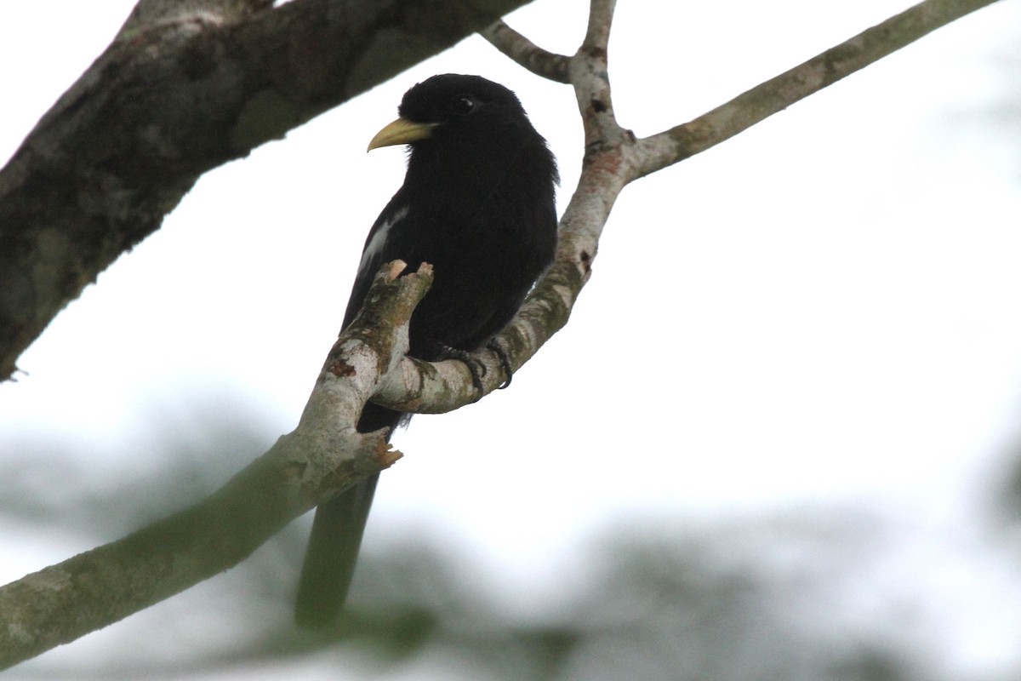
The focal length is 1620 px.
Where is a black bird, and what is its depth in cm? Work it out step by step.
Pixel: (466, 254)
Opposite edges: (320, 625), (504, 90)
Size in the image = √((504 − 320)² + (625 − 90)²) = 566 px
True size ≈ 20.5 cm
Distance from the camera = focal length × true size ÷ size in the image = 1620 × 20.5 ÷ 566 = 58.7 cm
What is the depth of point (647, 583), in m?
0.275
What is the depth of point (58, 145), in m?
0.347
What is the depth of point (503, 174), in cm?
59.5
